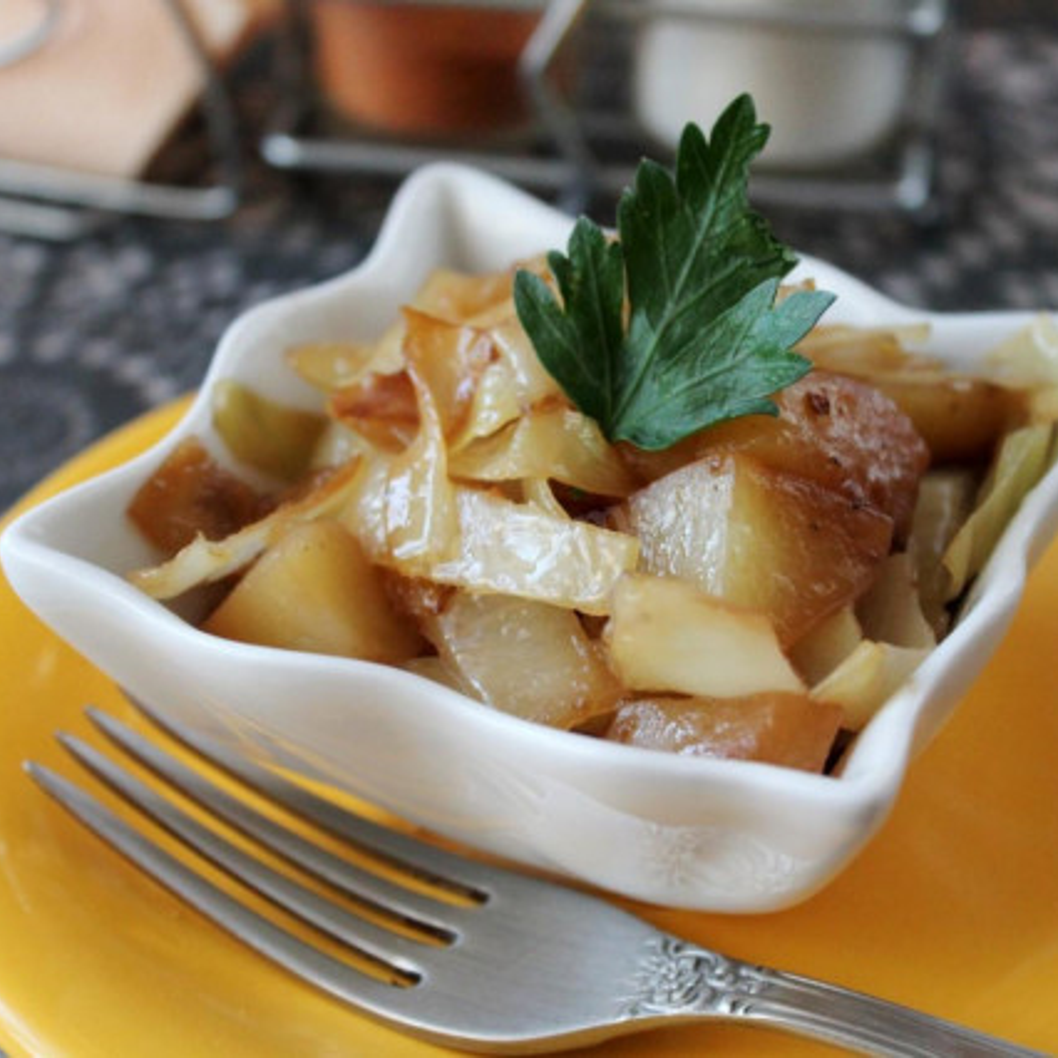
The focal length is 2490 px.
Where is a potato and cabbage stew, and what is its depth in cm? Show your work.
Position in the image: (614, 522)
Endpoints: (130, 515), (1009, 515)
Apparent size = 1009 - 130 = 879 px
Physical size ≈ 10.4 cm
Depth = focal length * physical size / apparent size = 2490 * 10.4 / 879 = 29.5 cm
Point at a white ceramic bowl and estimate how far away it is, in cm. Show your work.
Position in the image: (458, 733)
Endpoints: (1, 545), (964, 684)
Apparent size = sqrt((964 - 1)^2 + (684 - 545)^2) = 973 px
Physical size ≈ 10.9 cm
Depth = focal length * physical size / apparent size = 2490 * 10.9 / 973 = 27.9 cm
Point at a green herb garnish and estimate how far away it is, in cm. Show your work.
Position in the image: (674, 299)
Endpoints: (609, 438), (751, 100)
Apparent size = sqrt((751 - 609)^2 + (438 - 100)^2) = 367 px
Physical size ≈ 4.4 cm
Depth = focal length * physical size / apparent size = 2490 * 4.4 / 367 = 29.9 cm
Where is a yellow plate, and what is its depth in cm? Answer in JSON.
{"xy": [959, 905], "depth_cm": 29.6}
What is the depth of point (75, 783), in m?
0.312
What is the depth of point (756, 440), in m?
0.294
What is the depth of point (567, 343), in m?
0.300
